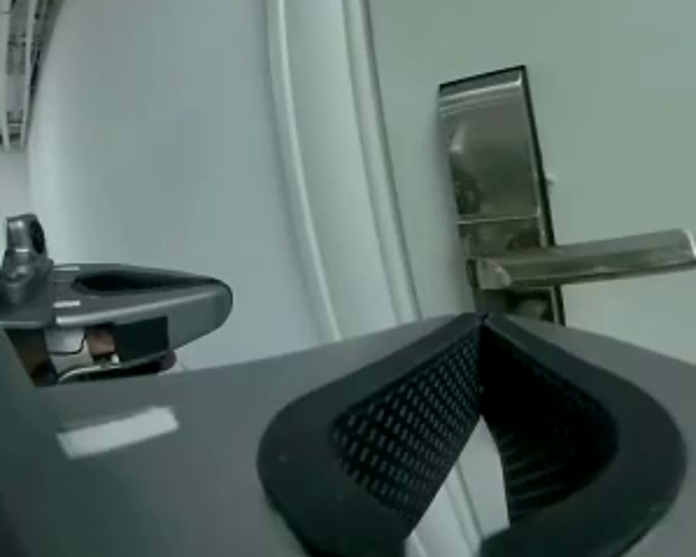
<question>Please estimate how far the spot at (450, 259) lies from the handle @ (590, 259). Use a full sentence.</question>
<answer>As the crow flies, the spot at (450, 259) to the handle @ (590, 259) is 0.125 m.</answer>
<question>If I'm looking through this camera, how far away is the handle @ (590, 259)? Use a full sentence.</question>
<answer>The photo places the handle @ (590, 259) at a depth of 0.153 m.</answer>
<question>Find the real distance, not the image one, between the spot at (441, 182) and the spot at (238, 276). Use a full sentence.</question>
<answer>In the real scene, the spot at (441, 182) and the spot at (238, 276) are separated by 0.336 m, point to point.</answer>
